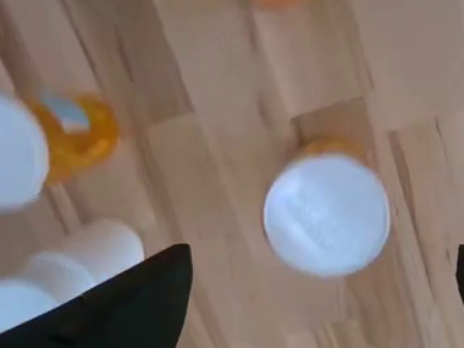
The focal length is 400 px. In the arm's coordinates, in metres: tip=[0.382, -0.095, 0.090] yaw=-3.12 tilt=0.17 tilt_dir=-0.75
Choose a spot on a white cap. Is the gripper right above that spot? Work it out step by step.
White cap: pixel (325, 215)
Going straight down, the gripper lands at: (333, 223)
Error right in the image ≈ -0.003 m
Error up in the image ≈ 0.003 m
Image right, in the arm's axes = (cos(yaw), sin(yaw)) = (cos(-3.12), sin(-3.12)) = (-1.000, -0.022)
Image up, in the arm's axes = (-sin(yaw), cos(yaw)) = (0.022, -1.000)
Move = error right × image right + error up × image up = -0.003 × (-1.000, -0.022) + 0.003 × (0.022, -1.000) = (0.003, -0.003) m
New position = tip + move = (0.382, -0.095) + (0.003, -0.003) = (0.385, -0.098) m
Length of the move = √(0.003² + (-0.003)²) = 0.004 m
Lined up (within 0.02 m)? 0.004 < 0.02, so yes
